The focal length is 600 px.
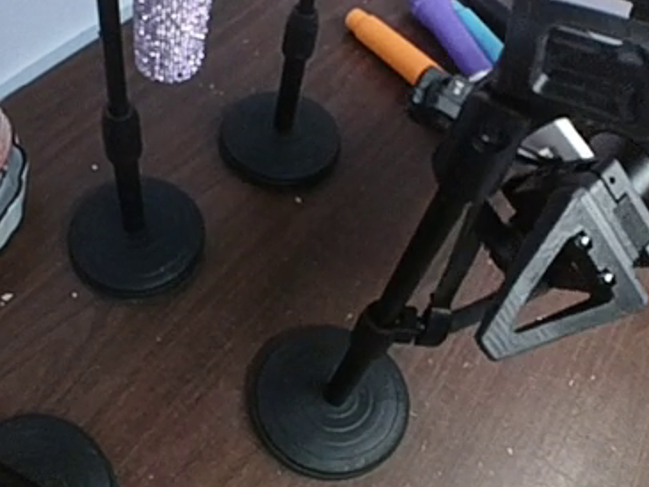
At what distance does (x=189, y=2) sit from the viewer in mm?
248

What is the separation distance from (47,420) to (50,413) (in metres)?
0.019

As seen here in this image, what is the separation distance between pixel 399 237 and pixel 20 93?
38.6 cm

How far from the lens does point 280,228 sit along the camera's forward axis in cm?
48.9

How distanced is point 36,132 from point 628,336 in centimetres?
57.1

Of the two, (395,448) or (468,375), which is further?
(468,375)

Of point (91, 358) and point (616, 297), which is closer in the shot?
point (616, 297)

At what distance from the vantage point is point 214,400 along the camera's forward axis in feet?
1.324

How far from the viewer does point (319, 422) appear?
39.3cm

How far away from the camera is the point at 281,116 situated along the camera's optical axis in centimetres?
50.1

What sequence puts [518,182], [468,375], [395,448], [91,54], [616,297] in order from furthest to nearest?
[91,54] > [468,375] > [395,448] > [518,182] > [616,297]

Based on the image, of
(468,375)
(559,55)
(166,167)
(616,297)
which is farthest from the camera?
(166,167)

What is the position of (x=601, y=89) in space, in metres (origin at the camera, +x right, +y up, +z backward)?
(0.070, 0.039, -0.137)

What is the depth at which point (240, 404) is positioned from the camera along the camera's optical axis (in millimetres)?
406

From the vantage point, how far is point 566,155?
28.6 cm

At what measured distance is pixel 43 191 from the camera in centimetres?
46.8

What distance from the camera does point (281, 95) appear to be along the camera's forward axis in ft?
1.571

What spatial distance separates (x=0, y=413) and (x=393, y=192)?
1.212 ft

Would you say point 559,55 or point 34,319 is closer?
point 559,55

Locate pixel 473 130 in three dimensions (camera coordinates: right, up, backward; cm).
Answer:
(4.6, 3.5, -17.8)

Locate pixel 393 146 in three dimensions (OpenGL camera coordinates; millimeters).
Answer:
(66, 92, -560)

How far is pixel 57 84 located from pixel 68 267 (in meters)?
0.210

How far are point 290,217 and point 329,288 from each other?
71 mm
